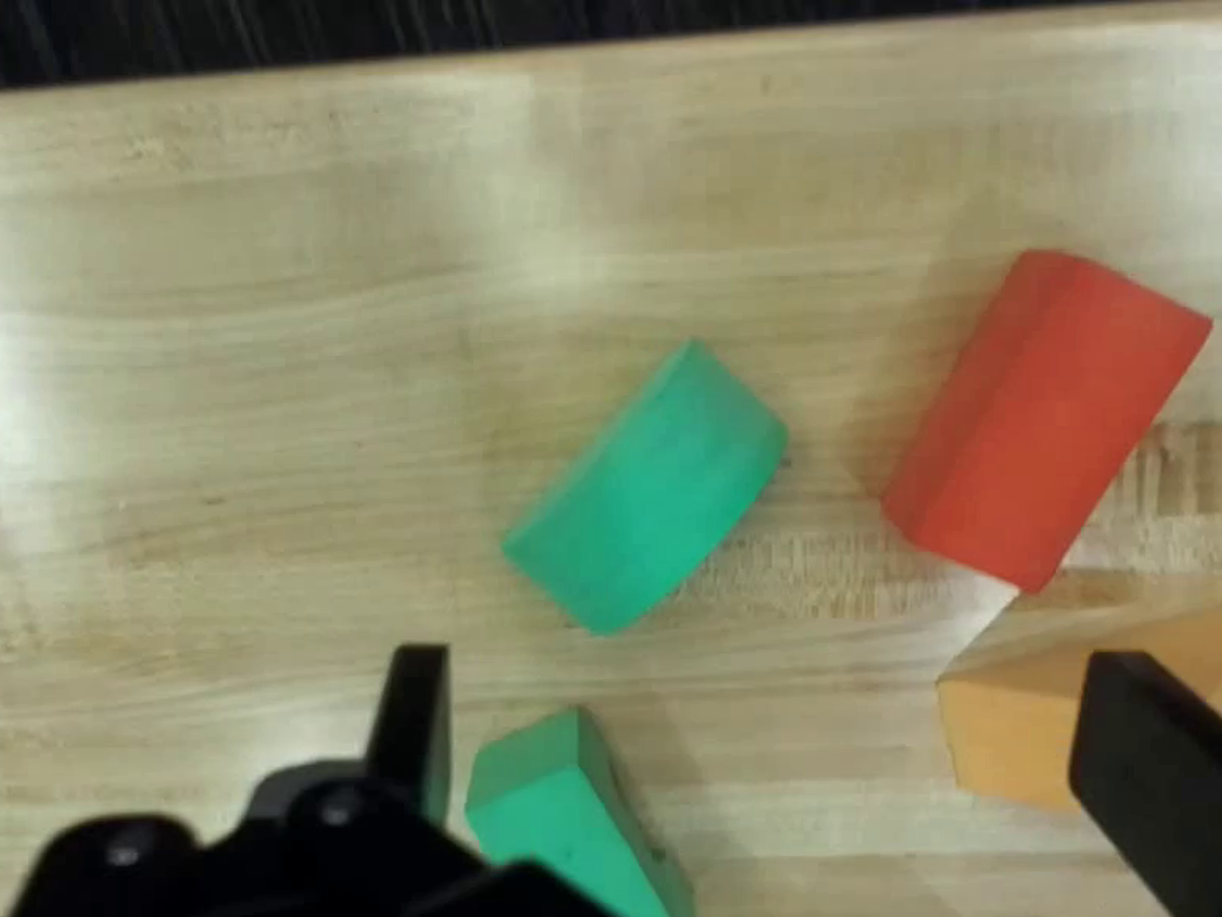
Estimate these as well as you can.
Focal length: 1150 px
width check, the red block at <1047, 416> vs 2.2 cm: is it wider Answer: Yes
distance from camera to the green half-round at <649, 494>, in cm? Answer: 28.3 cm
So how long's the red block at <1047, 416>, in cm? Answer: 7.6 cm
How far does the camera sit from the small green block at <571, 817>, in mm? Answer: 318 mm
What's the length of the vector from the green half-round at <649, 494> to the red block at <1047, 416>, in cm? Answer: 9.6 cm
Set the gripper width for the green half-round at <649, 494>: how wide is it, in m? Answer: 0.040 m
